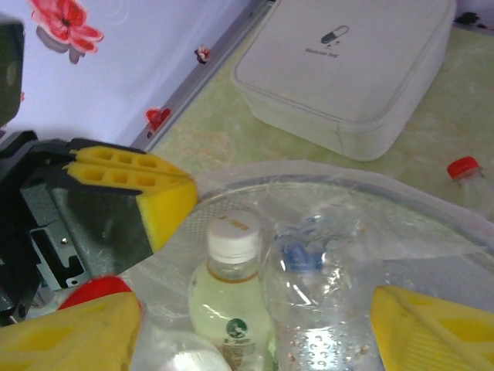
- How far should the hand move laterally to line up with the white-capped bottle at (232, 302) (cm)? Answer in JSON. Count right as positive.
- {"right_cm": -1.1}
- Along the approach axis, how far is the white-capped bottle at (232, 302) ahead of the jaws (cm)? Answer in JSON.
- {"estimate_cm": 5.7}
